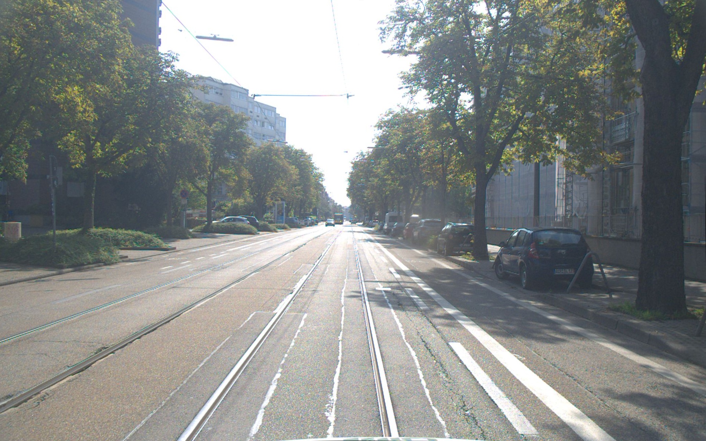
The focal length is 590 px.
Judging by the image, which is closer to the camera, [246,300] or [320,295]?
[246,300]

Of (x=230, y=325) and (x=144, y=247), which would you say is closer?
(x=230, y=325)

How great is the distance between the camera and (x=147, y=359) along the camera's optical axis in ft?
20.9

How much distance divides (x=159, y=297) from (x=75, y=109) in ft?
42.4

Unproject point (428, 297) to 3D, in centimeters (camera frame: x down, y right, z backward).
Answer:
(158, 144, -1223)

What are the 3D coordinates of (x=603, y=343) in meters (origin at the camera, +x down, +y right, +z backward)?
(1.66, 3.37, -8.17)

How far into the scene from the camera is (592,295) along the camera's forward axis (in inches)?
505

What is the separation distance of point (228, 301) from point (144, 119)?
16920 millimetres

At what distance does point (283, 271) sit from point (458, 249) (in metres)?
12.1

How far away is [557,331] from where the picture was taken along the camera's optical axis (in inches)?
346

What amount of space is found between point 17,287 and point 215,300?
19.9 feet

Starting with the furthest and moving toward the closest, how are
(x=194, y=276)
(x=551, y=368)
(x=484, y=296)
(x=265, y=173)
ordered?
(x=265, y=173)
(x=194, y=276)
(x=484, y=296)
(x=551, y=368)

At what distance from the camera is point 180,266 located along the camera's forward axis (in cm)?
1903

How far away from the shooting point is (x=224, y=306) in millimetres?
10378

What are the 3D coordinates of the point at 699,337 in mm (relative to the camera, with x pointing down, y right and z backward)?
(1598, 4739, -8269)

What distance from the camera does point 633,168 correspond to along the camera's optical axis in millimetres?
28603

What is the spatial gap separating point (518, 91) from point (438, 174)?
518 inches

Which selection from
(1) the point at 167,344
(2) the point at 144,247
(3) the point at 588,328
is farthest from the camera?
(2) the point at 144,247

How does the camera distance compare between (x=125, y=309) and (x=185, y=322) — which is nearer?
(x=185, y=322)

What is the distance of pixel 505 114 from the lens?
2110 cm

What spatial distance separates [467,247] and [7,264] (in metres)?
18.3

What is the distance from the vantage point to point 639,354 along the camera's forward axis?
7.49 m

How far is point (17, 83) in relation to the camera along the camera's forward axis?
19222 mm
